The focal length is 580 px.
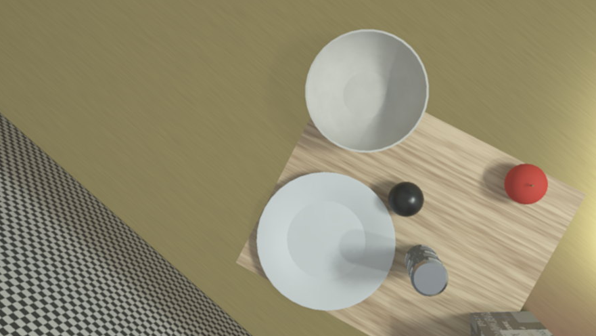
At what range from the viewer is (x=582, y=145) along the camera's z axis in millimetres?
926

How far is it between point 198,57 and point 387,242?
443 mm

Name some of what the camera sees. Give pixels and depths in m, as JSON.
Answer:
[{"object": "bowl", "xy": [367, 91], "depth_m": 0.957}, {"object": "can", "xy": [426, 271], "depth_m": 0.830}, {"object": "ball", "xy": [406, 199], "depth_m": 0.905}, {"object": "plate", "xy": [326, 241], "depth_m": 0.976}]

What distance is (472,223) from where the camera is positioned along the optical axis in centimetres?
95.1

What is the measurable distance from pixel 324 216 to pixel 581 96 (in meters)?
0.451

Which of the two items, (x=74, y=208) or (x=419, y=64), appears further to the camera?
(x=74, y=208)

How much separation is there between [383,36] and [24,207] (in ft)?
2.722

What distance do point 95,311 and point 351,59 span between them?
659 millimetres

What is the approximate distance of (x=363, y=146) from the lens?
916 mm

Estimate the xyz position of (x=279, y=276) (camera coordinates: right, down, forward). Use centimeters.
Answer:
(-3.2, 18.0, 97.7)

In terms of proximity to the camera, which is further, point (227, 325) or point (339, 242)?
point (227, 325)

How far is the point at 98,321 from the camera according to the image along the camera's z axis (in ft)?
3.520

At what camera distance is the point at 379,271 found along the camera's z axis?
37.65 inches

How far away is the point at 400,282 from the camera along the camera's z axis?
3.177ft

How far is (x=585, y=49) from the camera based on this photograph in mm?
920

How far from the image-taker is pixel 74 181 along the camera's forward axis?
4.998ft

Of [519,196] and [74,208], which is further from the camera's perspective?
[74,208]

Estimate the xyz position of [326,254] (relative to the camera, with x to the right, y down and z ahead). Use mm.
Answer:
(48, 144, 976)
